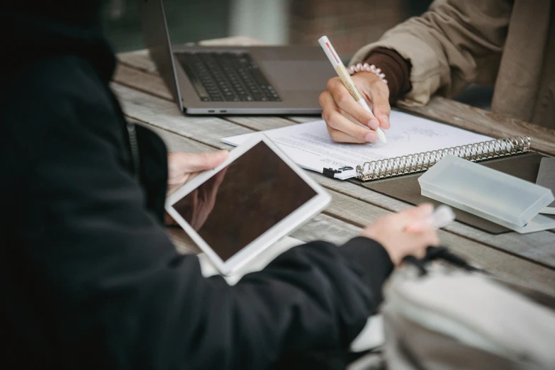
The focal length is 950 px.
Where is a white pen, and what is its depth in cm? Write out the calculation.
Location: (346, 80)
Opposite edges: (321, 37), (385, 141)
Apparent size = √((385 − 321)² + (141 − 37)²) = 122 px
Actual size ≈ 14.3 cm
Depth = focal length × actual size ÷ apparent size = 950 × 14.3 ÷ 122 = 111.4 cm
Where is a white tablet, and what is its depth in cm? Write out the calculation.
Location: (245, 203)
Opposite edges: (186, 230), (307, 176)
Apparent size = √((307 − 186)² + (230 − 176)²) = 133 px
Actual size ≈ 12.6 cm
Depth = focal length × actual size ÷ apparent size = 950 × 12.6 ÷ 133 = 90.0 cm
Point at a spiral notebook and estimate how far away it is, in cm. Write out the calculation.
Location: (390, 155)
Opposite edges: (222, 140), (528, 147)
Apparent size = √((528 − 222)² + (147 − 140)²) = 306 px
Actual size ≈ 34.7 cm
Depth = focal length × actual size ÷ apparent size = 950 × 34.7 ÷ 306 = 107.7 cm
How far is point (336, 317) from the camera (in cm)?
76.1
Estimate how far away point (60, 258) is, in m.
0.70
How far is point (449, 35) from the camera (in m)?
1.35
